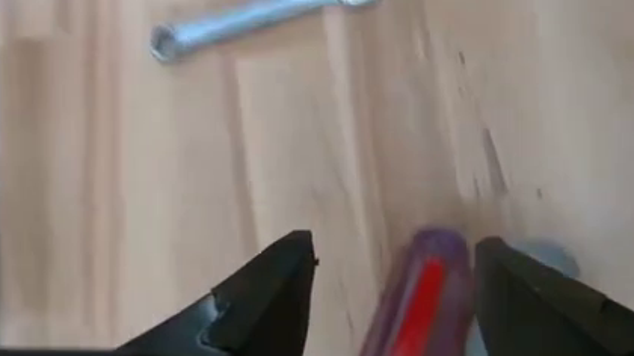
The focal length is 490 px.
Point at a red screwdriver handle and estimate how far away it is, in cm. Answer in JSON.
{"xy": [414, 331], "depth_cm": 17.5}
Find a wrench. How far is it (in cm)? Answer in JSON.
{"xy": [263, 6], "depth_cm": 22.5}
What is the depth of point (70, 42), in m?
0.249
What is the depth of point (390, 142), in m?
0.205
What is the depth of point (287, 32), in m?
0.223
